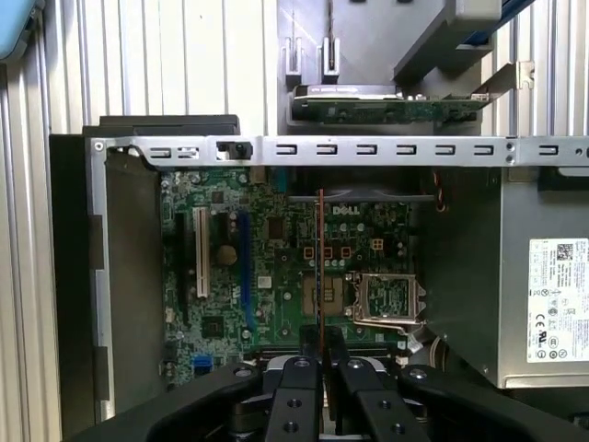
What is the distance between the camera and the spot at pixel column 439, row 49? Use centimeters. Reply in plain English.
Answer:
The camera sees the spot at pixel column 439, row 49 at a depth of 29.0 centimeters.
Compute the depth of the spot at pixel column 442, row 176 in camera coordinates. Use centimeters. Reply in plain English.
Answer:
The z-distance from the camera to the spot at pixel column 442, row 176 is 29.6 centimeters.
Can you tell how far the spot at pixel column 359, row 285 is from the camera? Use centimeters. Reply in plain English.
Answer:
Relative to the camera, the spot at pixel column 359, row 285 sits at a depth of 35.8 centimeters.
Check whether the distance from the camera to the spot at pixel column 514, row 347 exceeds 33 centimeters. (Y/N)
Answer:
N
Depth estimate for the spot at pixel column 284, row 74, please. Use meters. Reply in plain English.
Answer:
The z-distance from the camera to the spot at pixel column 284, row 74 is 0.354 meters.
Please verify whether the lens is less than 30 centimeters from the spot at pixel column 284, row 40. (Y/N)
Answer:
N
